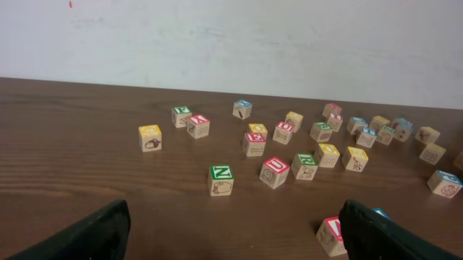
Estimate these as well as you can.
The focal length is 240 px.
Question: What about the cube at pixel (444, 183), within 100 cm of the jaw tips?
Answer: yes

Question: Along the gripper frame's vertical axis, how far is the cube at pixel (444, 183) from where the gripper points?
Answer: down 17.3 cm

